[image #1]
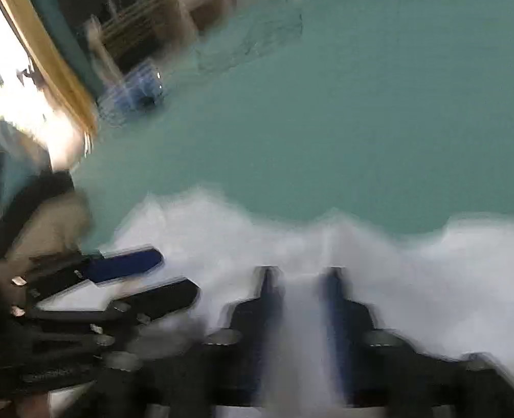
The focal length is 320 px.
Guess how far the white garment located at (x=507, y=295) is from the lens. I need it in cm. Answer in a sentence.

The range from the camera to the white garment located at (x=507, y=295) is 12.4 cm.

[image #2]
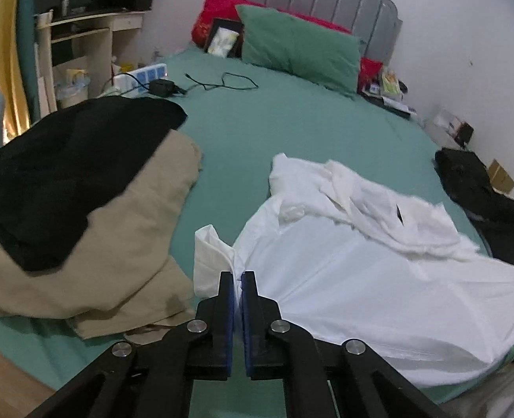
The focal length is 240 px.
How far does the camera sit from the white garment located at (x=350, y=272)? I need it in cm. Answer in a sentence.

The distance from the camera to the white garment located at (x=350, y=272) is 28.6 cm.

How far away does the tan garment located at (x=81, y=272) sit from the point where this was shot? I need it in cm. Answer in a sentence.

The distance from the camera to the tan garment located at (x=81, y=272) is 15.4 cm.

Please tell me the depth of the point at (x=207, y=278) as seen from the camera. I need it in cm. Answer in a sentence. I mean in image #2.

The camera sees the point at (x=207, y=278) at a depth of 15.5 cm.

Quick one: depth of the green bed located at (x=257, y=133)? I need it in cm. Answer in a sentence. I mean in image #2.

The estimated depth of the green bed located at (x=257, y=133) from the camera is 52.5 cm.

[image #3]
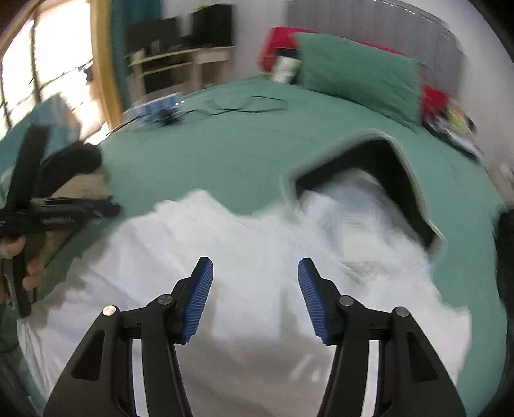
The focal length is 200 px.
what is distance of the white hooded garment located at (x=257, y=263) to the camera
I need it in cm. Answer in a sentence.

The photo places the white hooded garment located at (x=257, y=263) at a depth of 20.1 cm.

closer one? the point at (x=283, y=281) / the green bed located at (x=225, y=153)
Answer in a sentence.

Weighing the point at (x=283, y=281) against the green bed located at (x=225, y=153) for camera distance, the nearer is the point at (x=283, y=281).

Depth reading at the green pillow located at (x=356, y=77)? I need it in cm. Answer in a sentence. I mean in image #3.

The photo places the green pillow located at (x=356, y=77) at a depth of 65.4 cm.

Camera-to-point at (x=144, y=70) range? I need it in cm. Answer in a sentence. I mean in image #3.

Looking through the camera, the point at (x=144, y=70) is about 100.6 cm away.

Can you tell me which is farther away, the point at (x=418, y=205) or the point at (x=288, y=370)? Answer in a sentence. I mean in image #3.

Depth comparison of the point at (x=418, y=205) and the point at (x=288, y=370): the farther is the point at (x=418, y=205).

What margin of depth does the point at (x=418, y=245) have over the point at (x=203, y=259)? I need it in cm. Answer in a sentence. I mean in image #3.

Measured from the camera, the point at (x=418, y=245) sits behind the point at (x=203, y=259) by 8.4 cm.

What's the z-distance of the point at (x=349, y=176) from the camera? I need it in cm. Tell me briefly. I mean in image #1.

The depth at the point at (x=349, y=176) is 26.5 cm.

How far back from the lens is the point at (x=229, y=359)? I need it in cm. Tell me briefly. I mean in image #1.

The point at (x=229, y=359) sits 8.7 cm from the camera.

